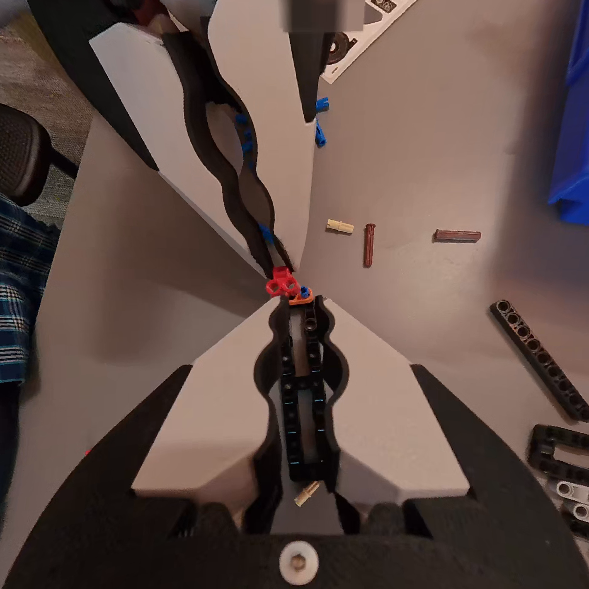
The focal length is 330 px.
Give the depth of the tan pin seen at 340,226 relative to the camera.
20.1 cm
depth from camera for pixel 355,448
6.7 cm
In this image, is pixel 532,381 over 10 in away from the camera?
no
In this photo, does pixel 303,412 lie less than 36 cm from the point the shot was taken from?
yes
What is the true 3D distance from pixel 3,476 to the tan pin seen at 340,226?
25.7 cm
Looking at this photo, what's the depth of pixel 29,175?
25.7 cm
